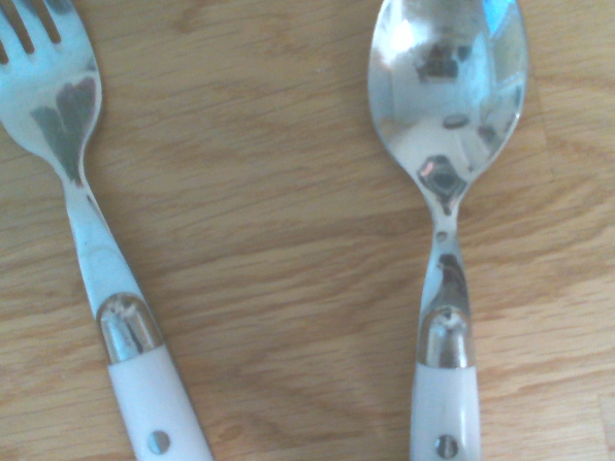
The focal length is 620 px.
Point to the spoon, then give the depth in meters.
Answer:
[448, 81], 0.138 meters

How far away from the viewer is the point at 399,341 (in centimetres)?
14.6

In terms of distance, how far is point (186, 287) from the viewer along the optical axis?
0.147 meters

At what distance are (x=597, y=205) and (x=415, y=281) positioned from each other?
4.5 cm

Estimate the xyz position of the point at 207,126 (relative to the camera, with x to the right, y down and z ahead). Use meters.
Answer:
(-0.023, -0.024, 0.147)

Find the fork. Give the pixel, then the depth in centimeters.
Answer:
[56,102], 14.4 centimeters

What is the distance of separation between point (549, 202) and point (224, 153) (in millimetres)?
76

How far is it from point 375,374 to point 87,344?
2.65 inches

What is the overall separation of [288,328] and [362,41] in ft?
0.227

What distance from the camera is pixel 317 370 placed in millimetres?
147

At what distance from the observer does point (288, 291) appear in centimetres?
14.7

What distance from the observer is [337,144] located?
146 millimetres

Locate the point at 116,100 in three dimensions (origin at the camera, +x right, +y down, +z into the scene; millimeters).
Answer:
(-45, -30, 147)

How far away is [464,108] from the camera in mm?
138

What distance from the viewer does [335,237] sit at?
146 mm

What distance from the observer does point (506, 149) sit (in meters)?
0.145
